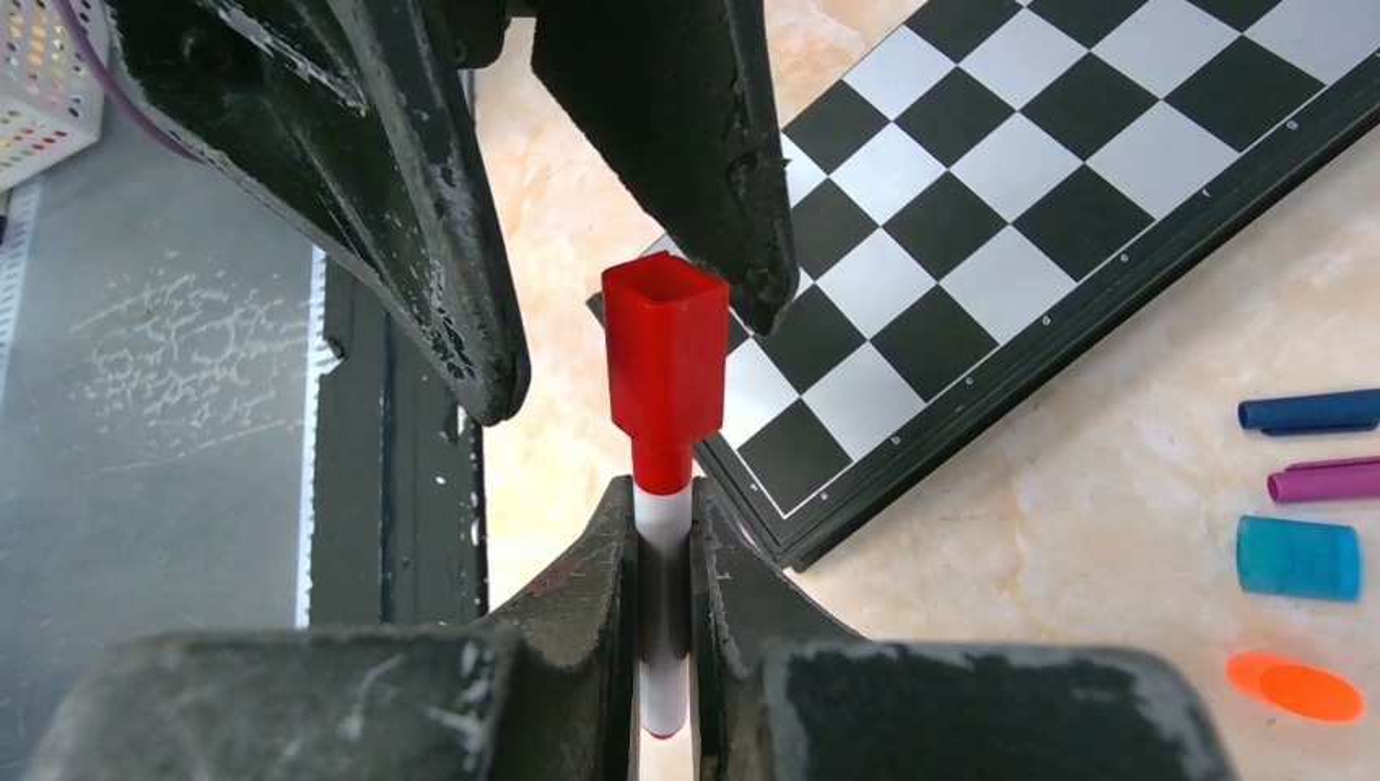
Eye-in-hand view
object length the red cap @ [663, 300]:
3 centimeters
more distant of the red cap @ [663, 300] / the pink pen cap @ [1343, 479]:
the pink pen cap
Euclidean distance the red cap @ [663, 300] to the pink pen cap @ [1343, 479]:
28 centimeters
